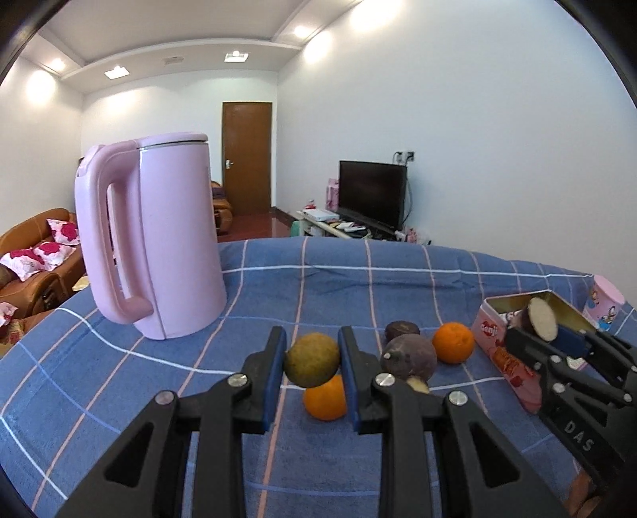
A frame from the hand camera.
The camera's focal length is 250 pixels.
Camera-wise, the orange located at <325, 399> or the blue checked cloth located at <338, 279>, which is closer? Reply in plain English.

Of the two, the orange located at <325, 399> and the blue checked cloth located at <338, 279>, the one nearest the camera is the orange.

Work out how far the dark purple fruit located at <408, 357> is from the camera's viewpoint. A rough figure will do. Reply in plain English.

Looking through the camera, the dark purple fruit located at <408, 357> is about 174 mm away.

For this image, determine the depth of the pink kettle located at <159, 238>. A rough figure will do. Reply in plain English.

Relative to the camera, the pink kettle located at <159, 238> sits at a depth of 197 mm.

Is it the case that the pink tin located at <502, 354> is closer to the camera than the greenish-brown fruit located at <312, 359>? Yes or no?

No.

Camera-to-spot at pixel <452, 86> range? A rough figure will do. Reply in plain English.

The spot at pixel <452, 86> appears at a camera distance of 977 mm.

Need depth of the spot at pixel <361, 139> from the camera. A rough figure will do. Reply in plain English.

From the lens, the spot at pixel <361, 139> is about 1895 mm away.

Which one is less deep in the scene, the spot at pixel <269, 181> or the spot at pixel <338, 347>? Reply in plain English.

The spot at pixel <269, 181> and the spot at pixel <338, 347> differ in depth, and the closer of them is the spot at pixel <338, 347>.

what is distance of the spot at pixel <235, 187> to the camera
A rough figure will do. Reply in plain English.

In this image, the depth of the spot at pixel <235, 187> is roughly 3893 mm.

